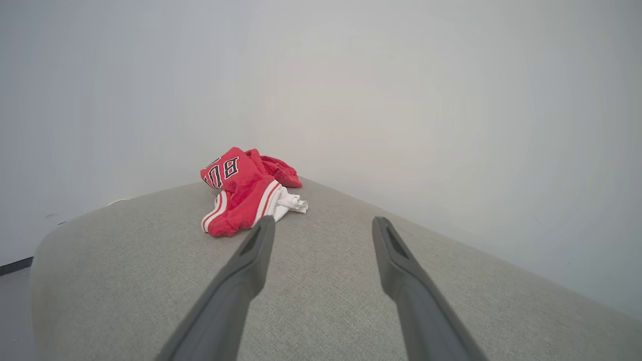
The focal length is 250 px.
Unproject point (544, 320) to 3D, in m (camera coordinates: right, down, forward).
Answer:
(0.257, 0.160, 0.269)

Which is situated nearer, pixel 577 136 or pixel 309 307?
pixel 309 307

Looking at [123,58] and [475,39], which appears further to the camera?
[123,58]

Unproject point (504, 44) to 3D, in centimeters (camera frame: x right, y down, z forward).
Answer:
(34.2, -25.3, 44.2)

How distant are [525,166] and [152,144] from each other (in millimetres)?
1195

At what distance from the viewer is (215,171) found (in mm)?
442

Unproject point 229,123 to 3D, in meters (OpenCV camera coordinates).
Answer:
(-0.404, -0.256, 1.099)

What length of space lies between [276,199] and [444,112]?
41.3cm

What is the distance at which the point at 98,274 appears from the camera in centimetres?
31.0

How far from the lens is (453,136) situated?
541 mm

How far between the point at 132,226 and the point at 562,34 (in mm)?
771

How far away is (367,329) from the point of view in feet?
0.792

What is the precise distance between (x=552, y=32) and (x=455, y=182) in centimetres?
31.7

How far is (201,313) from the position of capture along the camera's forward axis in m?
0.063

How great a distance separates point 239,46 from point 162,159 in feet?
1.828

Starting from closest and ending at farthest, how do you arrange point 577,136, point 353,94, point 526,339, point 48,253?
point 526,339 → point 48,253 → point 577,136 → point 353,94

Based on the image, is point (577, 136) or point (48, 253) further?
point (577, 136)

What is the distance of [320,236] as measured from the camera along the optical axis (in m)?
0.377

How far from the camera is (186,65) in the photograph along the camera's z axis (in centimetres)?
95.7

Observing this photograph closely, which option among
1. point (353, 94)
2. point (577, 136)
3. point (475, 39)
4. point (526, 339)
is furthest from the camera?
point (353, 94)

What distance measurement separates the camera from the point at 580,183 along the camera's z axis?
0.420 metres

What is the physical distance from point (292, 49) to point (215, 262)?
0.704 meters

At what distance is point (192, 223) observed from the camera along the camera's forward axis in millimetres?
394
